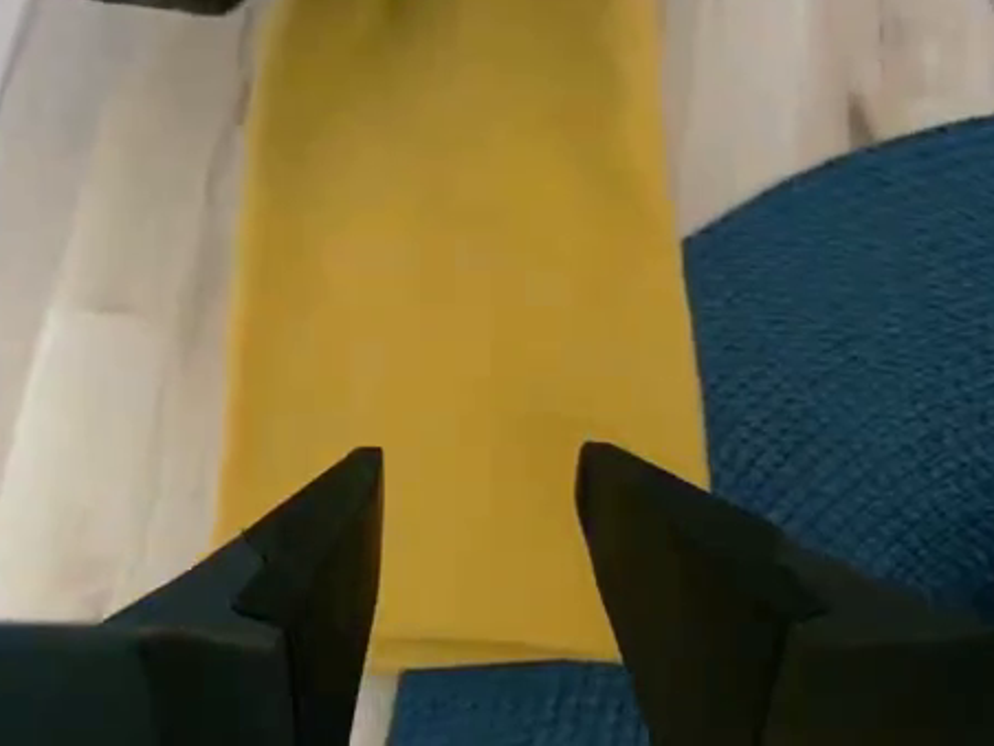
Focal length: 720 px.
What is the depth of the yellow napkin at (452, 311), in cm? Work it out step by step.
Real size ≈ 12.7 cm
Opposite edges: (234, 311), (685, 311)
Size in pixels = 685 - 234 = 451 px
Distance from the camera = focal length · real size / size in pixels = 720 · 12.7 / 451 = 20.3 cm
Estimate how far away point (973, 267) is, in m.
0.185
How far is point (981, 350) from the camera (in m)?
0.179
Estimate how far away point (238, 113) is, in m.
0.228
